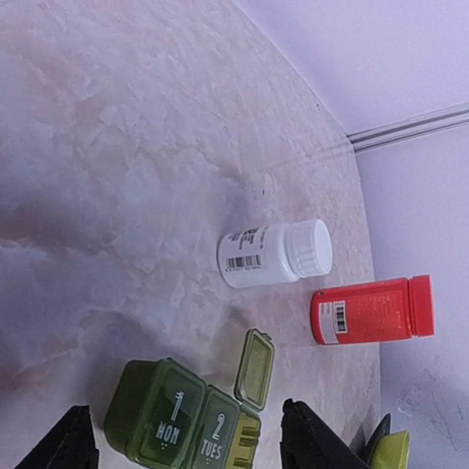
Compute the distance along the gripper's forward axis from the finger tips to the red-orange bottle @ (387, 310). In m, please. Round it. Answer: Roughly 0.14 meters ahead of the tips.
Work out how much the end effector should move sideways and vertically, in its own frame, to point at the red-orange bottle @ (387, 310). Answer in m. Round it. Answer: You'd move 0.16 meters to the right and 0.07 meters down.
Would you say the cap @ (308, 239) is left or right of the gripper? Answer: For the cap @ (308, 239), it's right.
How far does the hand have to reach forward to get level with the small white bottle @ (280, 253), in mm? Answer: 94 millimeters or so.
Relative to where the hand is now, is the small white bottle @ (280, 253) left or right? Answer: I'm going with right.
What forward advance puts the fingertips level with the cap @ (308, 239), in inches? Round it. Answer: About 4 inches.
